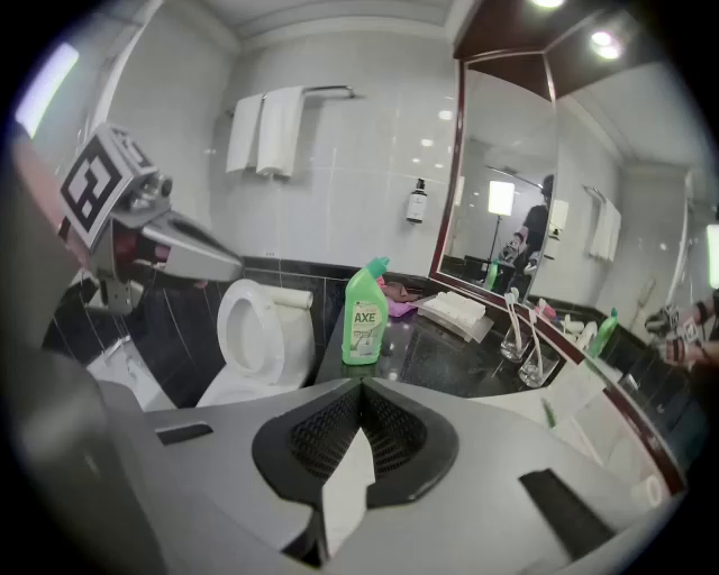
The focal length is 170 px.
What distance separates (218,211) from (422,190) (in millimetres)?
977

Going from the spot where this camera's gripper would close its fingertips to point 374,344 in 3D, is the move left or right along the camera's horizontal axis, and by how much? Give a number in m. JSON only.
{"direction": "right", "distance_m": 0.035}

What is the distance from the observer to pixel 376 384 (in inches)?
3.70

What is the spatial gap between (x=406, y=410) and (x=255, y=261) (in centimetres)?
92.1

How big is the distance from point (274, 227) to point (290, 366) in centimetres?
63.2

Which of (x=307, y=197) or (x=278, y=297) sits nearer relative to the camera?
(x=307, y=197)

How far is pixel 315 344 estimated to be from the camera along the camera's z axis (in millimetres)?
932

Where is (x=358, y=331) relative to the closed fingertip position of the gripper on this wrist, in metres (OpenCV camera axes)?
(0.003, 0.027, 0.211)

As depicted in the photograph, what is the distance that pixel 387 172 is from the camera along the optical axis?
58.0cm

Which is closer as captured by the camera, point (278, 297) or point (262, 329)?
point (262, 329)

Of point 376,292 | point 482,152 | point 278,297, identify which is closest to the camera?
point 376,292

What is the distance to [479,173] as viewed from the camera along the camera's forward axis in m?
0.498

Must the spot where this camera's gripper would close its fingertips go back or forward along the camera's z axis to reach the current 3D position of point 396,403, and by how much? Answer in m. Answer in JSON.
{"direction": "back", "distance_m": 0.035}

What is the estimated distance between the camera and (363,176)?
1.950ft

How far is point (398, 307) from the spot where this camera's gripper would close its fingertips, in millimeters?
496

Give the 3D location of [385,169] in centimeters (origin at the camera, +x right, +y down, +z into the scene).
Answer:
(9.6, -47.3, 57.5)

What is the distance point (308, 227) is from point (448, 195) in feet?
1.961

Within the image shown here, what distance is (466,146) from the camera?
0.478m

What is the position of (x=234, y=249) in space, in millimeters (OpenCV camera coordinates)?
(-668, -213, 758)

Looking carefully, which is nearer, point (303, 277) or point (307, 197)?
point (307, 197)

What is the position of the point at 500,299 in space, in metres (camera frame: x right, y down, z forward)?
(0.492, 0.032, 0.500)

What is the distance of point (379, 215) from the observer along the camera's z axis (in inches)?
25.49

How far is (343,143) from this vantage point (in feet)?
1.790

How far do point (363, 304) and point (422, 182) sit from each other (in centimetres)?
53.3

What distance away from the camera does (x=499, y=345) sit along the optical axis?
0.442 m

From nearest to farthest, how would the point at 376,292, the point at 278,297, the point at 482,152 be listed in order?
the point at 376,292 → the point at 482,152 → the point at 278,297

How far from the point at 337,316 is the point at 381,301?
0.581 metres
